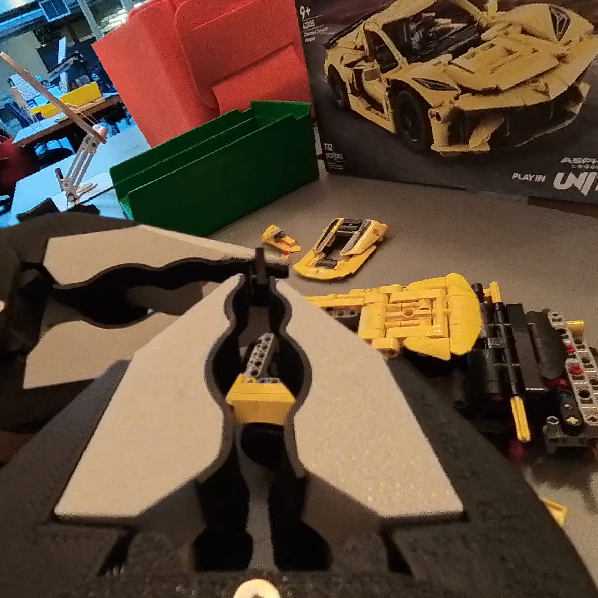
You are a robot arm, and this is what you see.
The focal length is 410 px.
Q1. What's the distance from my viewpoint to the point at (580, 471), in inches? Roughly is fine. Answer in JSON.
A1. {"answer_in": 8}

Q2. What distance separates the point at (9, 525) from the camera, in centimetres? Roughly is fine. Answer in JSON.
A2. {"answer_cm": 6}

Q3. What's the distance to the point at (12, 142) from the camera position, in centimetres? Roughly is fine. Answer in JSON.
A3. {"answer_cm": 259}

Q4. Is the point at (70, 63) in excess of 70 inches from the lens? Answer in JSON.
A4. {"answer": true}

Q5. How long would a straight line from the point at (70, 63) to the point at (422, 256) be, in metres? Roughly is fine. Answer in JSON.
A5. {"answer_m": 4.09}

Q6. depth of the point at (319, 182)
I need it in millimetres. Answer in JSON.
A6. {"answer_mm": 625}

